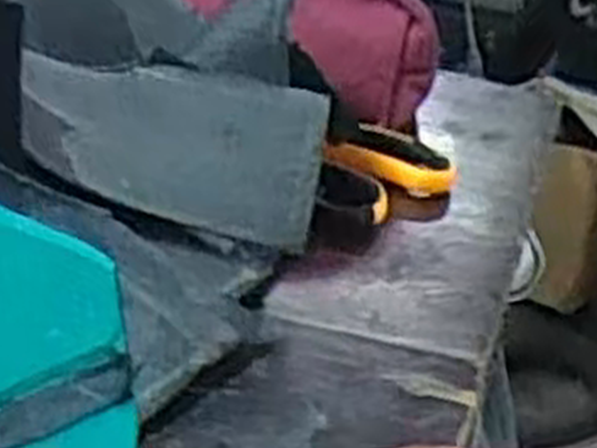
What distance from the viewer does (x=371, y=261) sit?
21.93 inches

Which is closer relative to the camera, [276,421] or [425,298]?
[276,421]

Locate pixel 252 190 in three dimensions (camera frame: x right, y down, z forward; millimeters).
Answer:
(-19, -14, 526)

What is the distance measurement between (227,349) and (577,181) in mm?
1325

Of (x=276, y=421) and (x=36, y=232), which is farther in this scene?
(x=276, y=421)

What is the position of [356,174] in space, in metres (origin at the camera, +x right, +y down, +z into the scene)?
(0.027, -0.023, 0.606)

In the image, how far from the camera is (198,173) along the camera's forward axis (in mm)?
524

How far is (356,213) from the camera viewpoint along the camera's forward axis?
577 millimetres

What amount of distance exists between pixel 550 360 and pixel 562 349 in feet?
0.088

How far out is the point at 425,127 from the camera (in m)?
0.692

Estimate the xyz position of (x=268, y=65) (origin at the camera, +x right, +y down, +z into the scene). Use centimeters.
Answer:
(-1.3, -6.9, 56.9)

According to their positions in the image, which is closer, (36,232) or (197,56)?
(36,232)

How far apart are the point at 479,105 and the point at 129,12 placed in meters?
0.210

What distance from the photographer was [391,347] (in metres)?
0.494

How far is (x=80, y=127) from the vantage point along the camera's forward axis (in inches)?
20.74

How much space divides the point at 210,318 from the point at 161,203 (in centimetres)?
5.8

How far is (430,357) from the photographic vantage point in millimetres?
493

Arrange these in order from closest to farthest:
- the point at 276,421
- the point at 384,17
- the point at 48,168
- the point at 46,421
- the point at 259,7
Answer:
the point at 46,421 < the point at 276,421 < the point at 48,168 < the point at 259,7 < the point at 384,17

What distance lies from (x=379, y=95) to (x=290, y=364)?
21.9 centimetres

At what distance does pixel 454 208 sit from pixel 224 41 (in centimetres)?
13.6

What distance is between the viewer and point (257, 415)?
1.480 ft

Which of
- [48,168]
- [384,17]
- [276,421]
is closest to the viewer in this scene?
[276,421]

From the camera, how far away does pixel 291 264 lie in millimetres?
530
